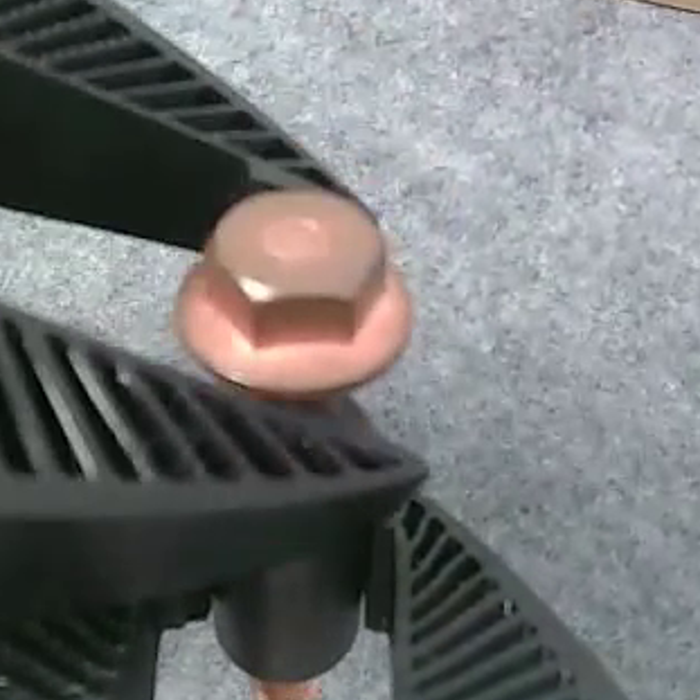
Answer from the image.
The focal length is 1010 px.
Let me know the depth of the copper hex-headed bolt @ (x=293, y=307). 82 mm.
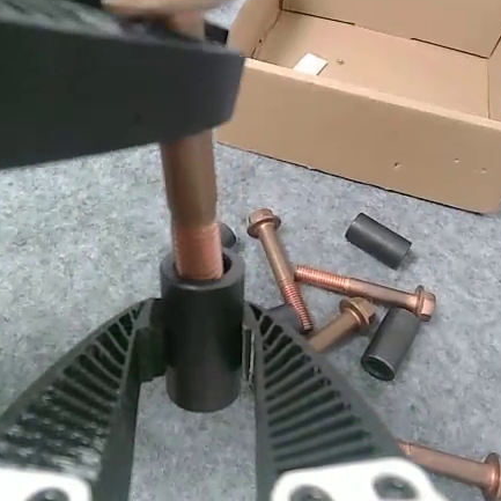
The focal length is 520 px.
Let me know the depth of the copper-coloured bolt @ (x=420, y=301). 272 mm.
